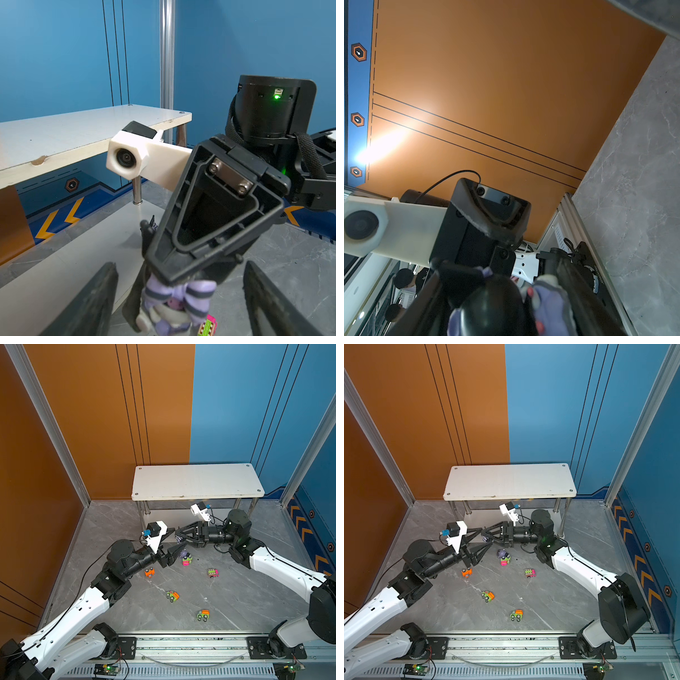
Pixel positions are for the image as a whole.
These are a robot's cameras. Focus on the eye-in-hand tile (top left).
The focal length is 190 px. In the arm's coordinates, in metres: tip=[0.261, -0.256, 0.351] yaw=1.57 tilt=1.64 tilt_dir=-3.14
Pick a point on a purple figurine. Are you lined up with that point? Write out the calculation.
Purple figurine: pixel (179, 293)
Going straight down, the gripper lands at: (178, 273)
Error right in the image ≈ 0.000 m
Error up in the image ≈ -0.012 m
Image right, in the arm's axes = (cos(yaw), sin(yaw)) = (cos(1.57), sin(1.57)) = (0.001, 1.000)
Image up, in the arm's axes = (-sin(yaw), cos(yaw)) = (-1.000, 0.001)
Move = error right * image right + error up * image up = 0.000 * (0.001, 1.000) + (-0.012) * (-1.000, 0.001) = (0.012, 0.000) m
Target = tip + move = (0.261, -0.256) + (0.012, 0.000) = (0.273, -0.256) m
Length of the move = sqrt(0.012^2 + 0.000^2) = 0.012 m
Lined up (within 0.02 m)? 0.012 < 0.02, so yes
